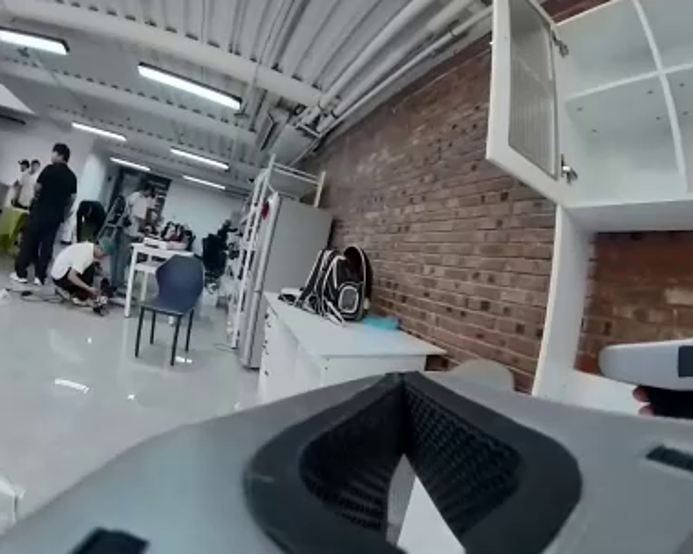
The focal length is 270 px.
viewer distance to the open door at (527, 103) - 0.4 m
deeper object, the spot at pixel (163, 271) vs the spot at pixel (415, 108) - the spot at pixel (163, 271)
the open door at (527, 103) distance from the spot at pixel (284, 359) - 1.5 m
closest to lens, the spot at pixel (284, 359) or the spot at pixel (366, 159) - the spot at pixel (284, 359)
